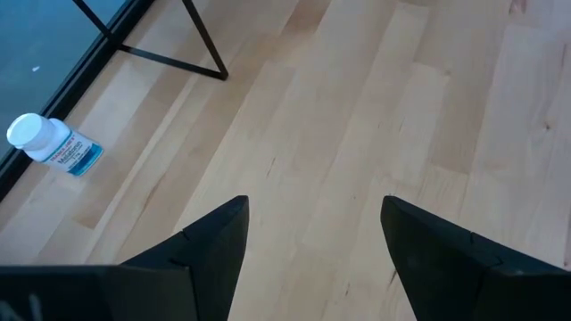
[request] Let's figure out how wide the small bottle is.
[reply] 5.0 centimetres.
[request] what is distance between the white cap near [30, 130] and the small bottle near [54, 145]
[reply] 2.6 centimetres.
